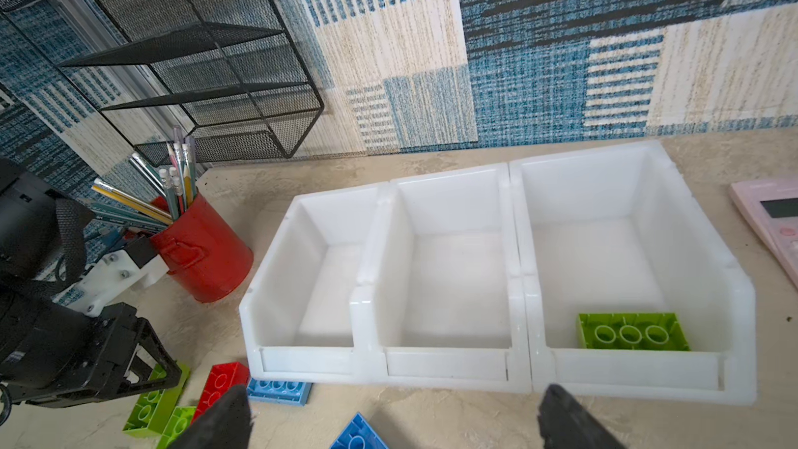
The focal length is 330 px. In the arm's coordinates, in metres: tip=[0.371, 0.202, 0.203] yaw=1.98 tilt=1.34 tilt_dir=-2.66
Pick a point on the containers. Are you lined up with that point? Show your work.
Containers: at (446, 366)
Where the gripper would land, going straight down: below the image
Offset right in the image ~ -0.002 m
Offset up in the image ~ 0.083 m
Image right, in the arm's axes = (cos(yaw), sin(yaw)) = (cos(1.98), sin(1.98)) = (-0.398, 0.917)
Image up, in the arm's axes = (-sin(yaw), cos(yaw)) = (-0.917, -0.398)
Move = offset right * image right + offset up * image up = -0.002 * (-0.398, 0.917) + 0.083 * (-0.917, -0.398) = (-0.075, -0.035) m
Target = tip + move = (0.371, 0.202) + (-0.075, -0.035) = (0.296, 0.167) m
Distance to move = sqrt((-0.075)**2 + (-0.035)**2) = 0.083 m
Lined up (within 0.02 m)? 0.083 >= 0.02, so no
